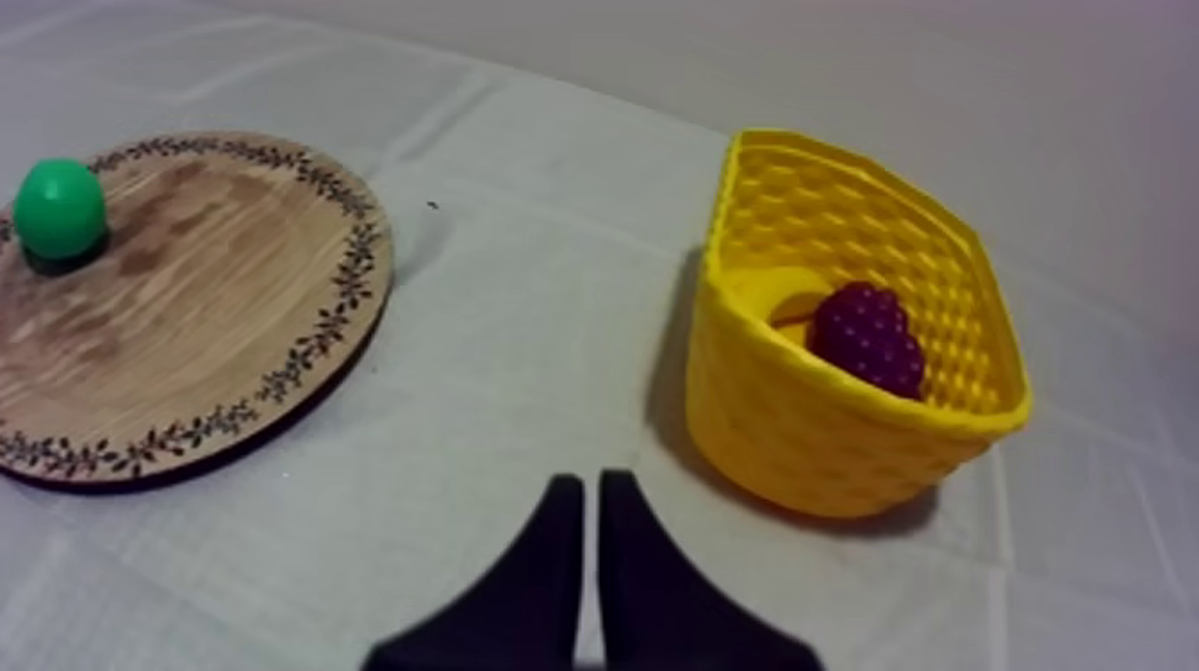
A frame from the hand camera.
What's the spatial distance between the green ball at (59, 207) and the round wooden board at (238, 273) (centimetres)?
12.2 centimetres
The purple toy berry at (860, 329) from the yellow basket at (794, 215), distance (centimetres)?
9.7 centimetres
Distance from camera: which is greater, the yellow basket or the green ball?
the yellow basket
